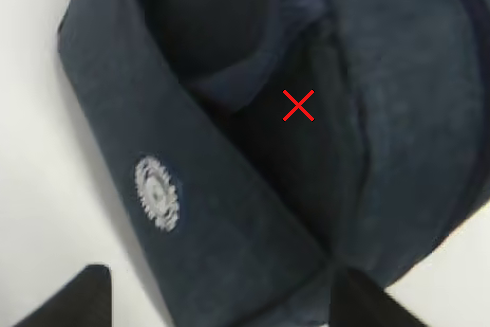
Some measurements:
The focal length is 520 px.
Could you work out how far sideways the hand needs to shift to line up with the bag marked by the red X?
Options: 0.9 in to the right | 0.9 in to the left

0.9 in to the right

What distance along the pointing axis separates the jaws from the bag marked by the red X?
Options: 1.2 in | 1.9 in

1.9 in

